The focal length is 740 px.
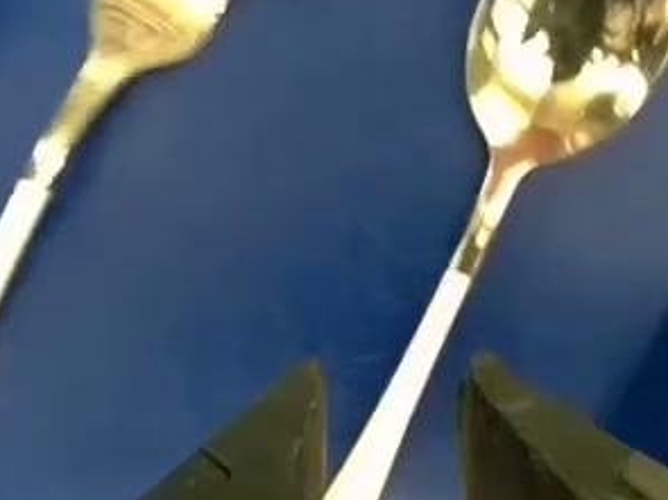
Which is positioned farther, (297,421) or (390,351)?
(390,351)

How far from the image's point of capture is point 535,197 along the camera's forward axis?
14.3 centimetres

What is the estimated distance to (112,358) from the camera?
154 millimetres

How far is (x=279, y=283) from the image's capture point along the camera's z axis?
0.150m

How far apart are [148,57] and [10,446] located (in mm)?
87

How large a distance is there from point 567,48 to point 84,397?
0.118 m

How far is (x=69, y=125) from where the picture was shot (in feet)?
0.492

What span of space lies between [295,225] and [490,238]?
3.9 centimetres

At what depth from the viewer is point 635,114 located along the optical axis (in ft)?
0.461

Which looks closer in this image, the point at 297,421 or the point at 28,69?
the point at 297,421

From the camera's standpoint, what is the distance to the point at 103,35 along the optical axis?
14.9 cm

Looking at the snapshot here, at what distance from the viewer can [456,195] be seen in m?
0.145

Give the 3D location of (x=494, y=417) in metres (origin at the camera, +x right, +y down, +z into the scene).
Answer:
(0.019, 0.020, 0.087)

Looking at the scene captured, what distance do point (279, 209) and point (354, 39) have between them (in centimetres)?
3.7

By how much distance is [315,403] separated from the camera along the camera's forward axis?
0.290ft

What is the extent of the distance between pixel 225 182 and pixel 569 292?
0.072 metres

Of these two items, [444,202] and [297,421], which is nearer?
[297,421]

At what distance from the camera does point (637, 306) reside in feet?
0.463

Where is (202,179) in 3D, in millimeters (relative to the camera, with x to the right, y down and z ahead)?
(-27, -14, 150)

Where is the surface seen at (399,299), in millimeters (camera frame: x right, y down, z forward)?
(13, 10, 147)

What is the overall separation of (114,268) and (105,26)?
0.049 m
